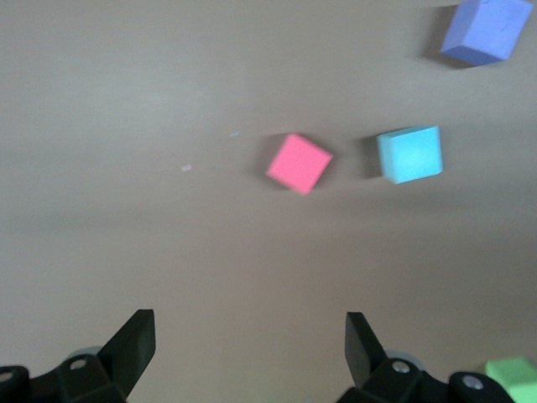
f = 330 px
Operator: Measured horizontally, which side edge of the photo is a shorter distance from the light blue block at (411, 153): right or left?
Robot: right
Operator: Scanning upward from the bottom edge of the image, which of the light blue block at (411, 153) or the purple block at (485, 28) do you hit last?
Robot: the purple block
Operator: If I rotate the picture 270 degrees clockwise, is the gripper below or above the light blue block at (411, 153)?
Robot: below
